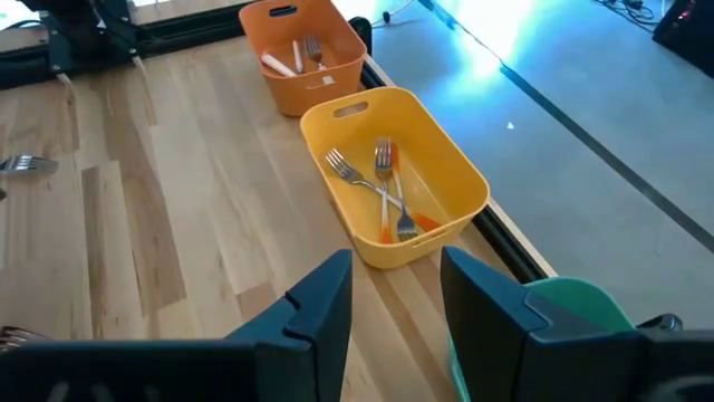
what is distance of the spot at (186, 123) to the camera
It's about 515 mm away.

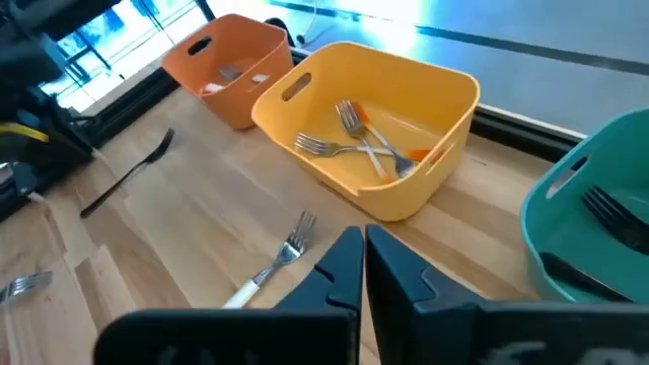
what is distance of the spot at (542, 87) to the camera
It's about 1471 mm away.

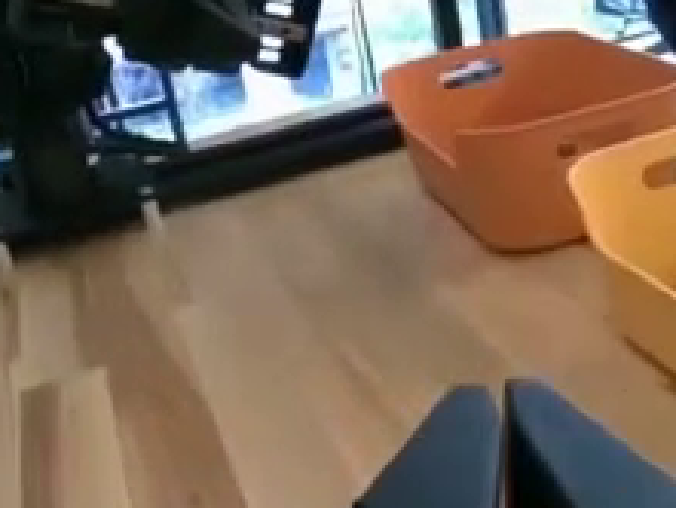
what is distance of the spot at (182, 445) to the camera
It's about 448 mm away.

